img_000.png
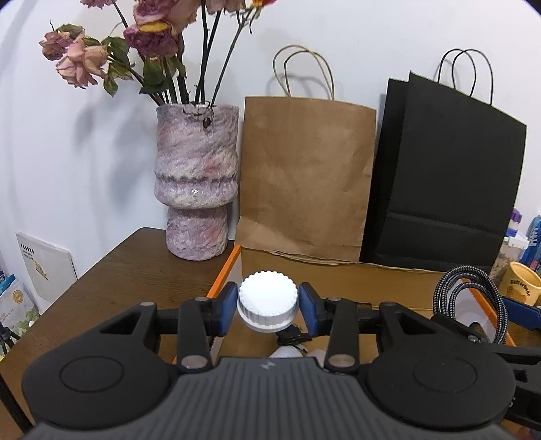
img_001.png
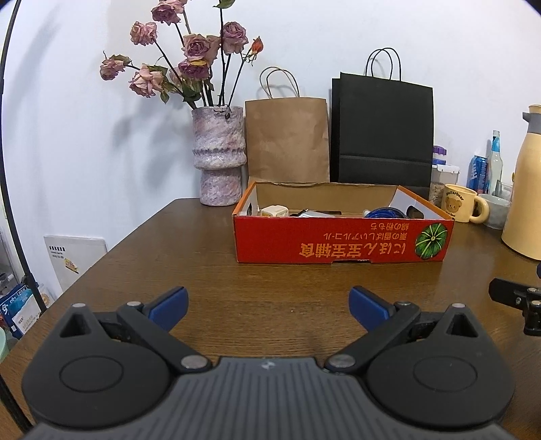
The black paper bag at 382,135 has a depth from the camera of 52.4cm.
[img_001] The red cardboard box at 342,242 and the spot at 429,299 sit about 14.0cm from each other.
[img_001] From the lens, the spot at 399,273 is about 31.1cm away.
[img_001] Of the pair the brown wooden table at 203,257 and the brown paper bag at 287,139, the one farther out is the brown paper bag.
